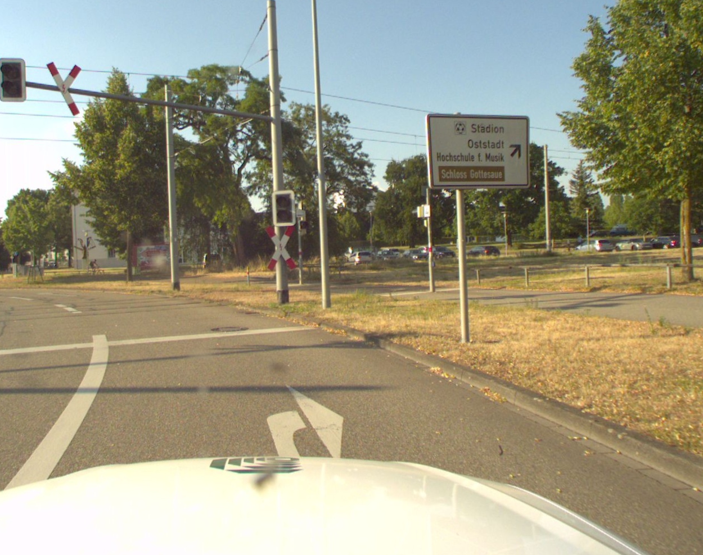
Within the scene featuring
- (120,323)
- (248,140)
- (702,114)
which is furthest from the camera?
(248,140)

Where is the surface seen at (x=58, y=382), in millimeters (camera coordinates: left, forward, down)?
(3642, 6281, 1302)

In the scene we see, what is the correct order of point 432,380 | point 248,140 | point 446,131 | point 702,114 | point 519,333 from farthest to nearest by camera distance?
point 248,140 > point 702,114 > point 519,333 > point 446,131 > point 432,380

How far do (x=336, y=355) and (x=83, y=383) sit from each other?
3572 mm

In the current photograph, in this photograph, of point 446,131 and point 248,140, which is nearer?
point 446,131

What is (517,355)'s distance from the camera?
7.45 metres

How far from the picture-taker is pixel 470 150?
870cm

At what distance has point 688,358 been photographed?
7538 millimetres

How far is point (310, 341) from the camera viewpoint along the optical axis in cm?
940

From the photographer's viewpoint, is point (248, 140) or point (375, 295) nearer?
point (375, 295)

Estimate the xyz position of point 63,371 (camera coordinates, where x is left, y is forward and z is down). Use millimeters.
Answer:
(3918, 6863, 1278)

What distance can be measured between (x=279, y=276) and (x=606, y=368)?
24.1 meters

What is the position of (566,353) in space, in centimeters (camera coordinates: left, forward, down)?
(-267, 782, 96)

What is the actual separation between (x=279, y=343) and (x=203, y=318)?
183 inches

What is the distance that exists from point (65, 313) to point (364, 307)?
8.65 m

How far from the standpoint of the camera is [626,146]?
17.0 metres

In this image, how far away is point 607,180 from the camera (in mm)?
17475

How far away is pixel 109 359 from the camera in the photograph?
7.66 metres

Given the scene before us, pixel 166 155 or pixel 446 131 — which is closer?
pixel 446 131

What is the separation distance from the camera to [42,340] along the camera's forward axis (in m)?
9.57

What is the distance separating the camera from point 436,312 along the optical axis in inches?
470

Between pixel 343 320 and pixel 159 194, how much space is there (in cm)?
1885

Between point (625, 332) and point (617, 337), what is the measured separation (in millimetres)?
374
